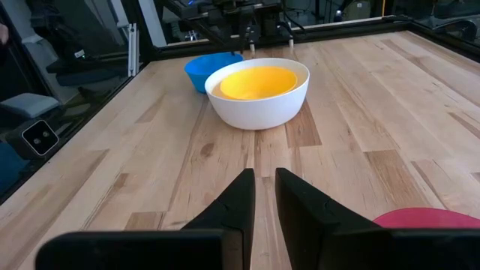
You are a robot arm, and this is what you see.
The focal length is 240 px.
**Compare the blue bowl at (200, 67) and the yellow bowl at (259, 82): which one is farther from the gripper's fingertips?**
blue bowl

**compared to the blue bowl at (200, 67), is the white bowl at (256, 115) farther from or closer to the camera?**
closer

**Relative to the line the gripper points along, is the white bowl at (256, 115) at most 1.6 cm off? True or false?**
False.

